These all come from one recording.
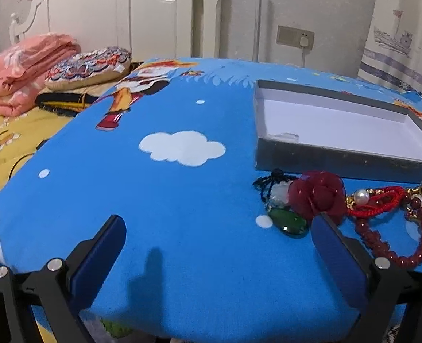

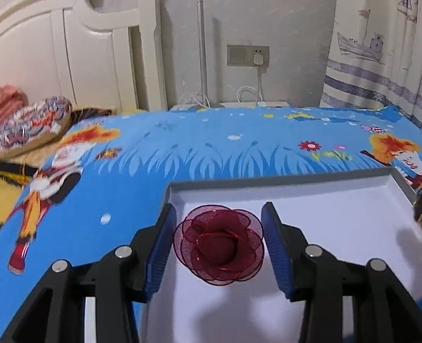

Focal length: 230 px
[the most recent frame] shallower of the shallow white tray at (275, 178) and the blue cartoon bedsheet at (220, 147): shallow white tray
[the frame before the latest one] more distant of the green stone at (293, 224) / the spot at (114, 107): spot at (114, 107)
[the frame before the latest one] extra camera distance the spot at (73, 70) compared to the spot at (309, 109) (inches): 12.5
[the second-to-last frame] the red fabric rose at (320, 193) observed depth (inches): 5.5
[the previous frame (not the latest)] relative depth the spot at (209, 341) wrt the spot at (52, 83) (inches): -20.2
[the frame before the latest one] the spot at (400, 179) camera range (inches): 7.0
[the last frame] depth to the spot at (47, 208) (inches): 9.6
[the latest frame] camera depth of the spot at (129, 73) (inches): 32.1
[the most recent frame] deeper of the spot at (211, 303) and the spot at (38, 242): spot at (38, 242)
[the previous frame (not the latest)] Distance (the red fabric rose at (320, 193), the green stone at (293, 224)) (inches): 1.1
